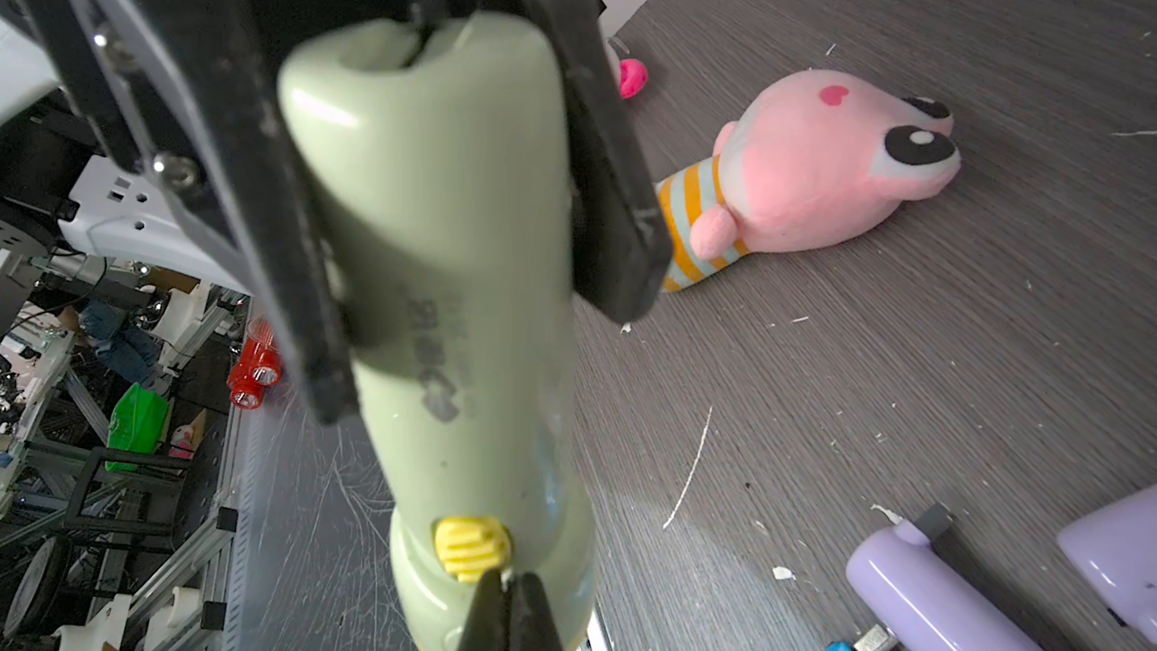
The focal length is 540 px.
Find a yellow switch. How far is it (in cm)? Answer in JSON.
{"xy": [472, 545], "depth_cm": 8.7}
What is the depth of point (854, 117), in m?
0.278
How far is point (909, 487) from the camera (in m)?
0.266
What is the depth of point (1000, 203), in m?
0.289
